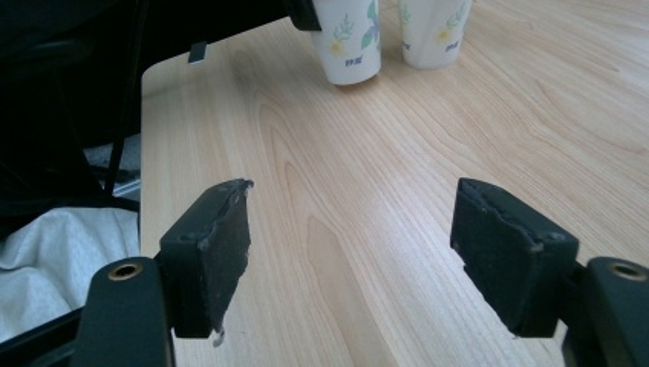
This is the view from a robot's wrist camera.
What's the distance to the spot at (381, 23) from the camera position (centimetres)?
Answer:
About 39.0 centimetres
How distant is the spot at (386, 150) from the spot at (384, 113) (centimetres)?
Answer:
About 4.5 centimetres
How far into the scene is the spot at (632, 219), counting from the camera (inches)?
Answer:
About 7.7 inches
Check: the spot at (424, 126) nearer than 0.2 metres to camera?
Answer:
No
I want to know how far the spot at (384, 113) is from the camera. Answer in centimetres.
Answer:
About 29.0 centimetres
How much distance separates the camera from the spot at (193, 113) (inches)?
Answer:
About 13.3 inches
